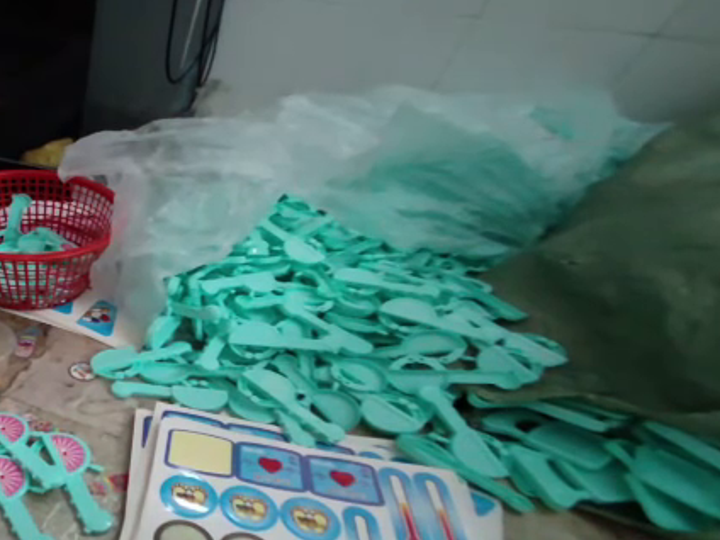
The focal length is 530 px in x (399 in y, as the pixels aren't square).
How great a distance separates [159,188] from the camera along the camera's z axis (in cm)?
43.9

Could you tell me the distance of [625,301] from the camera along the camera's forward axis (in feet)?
1.956

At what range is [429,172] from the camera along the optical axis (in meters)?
0.704

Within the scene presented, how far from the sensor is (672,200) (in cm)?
73.9

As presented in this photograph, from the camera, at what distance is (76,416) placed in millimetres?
370

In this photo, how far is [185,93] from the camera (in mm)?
1073

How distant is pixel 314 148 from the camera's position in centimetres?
50.4

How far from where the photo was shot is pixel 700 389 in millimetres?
511

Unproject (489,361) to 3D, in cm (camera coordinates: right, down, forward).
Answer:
(10.1, 10.8, 57.0)

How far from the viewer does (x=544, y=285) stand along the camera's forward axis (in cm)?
66.8

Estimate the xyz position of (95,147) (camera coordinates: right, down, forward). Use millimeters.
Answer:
(-212, -148, 437)
